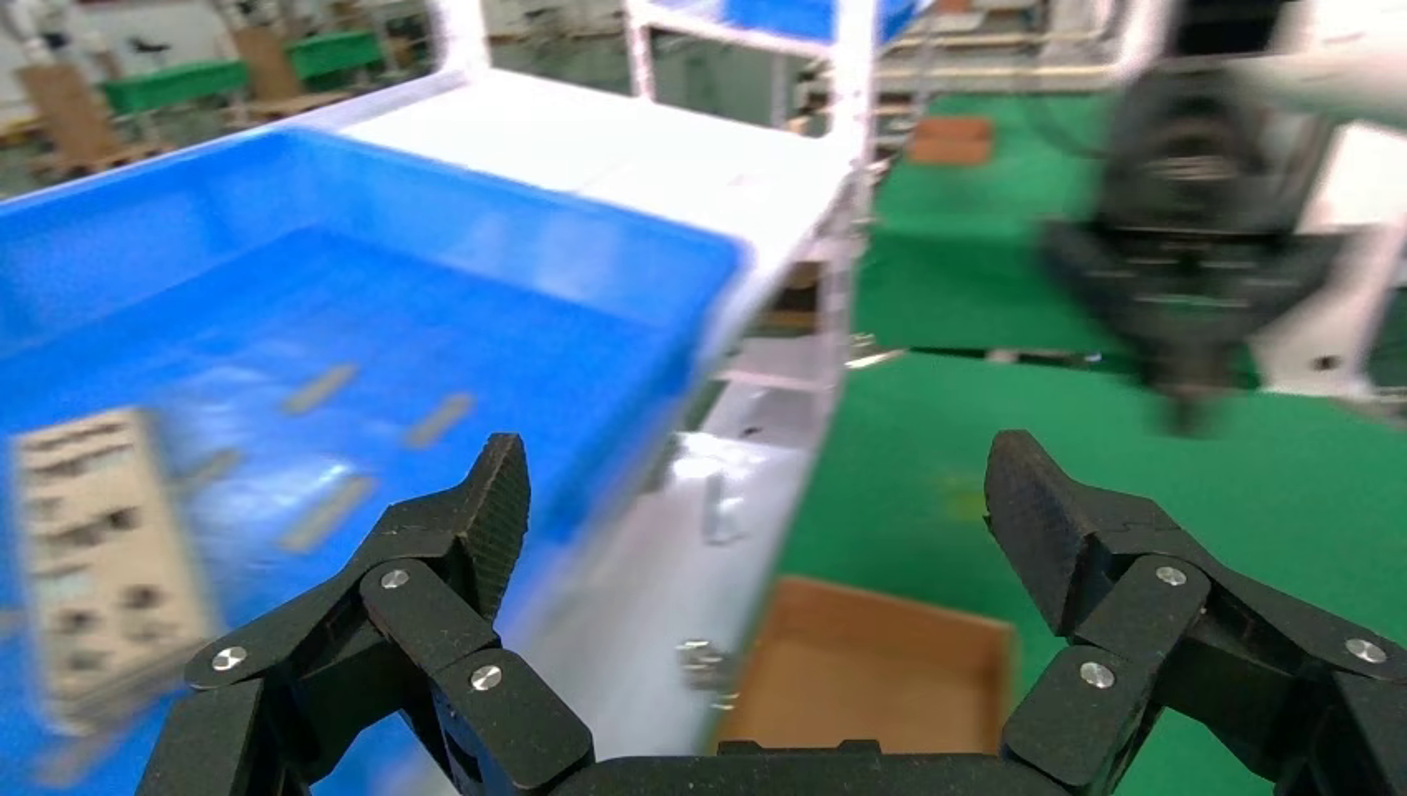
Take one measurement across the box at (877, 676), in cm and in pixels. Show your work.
Real size ~ 19.0 cm
Endpoints: (750, 657), (1009, 696)
Size in pixels = sqrt((1009 - 750)**2 + (696 - 657)**2) = 262 px
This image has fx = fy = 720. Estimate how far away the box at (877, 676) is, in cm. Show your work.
Distance = focal length * real size / size in pixels = 720 * 19.0 / 262 = 52.2 cm
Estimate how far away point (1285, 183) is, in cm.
28.6
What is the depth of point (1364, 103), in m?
0.449
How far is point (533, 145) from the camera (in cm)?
72.8
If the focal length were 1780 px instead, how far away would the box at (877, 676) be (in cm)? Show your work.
Distance = focal length * real size / size in pixels = 1780 * 19.0 / 262 = 129.1 cm
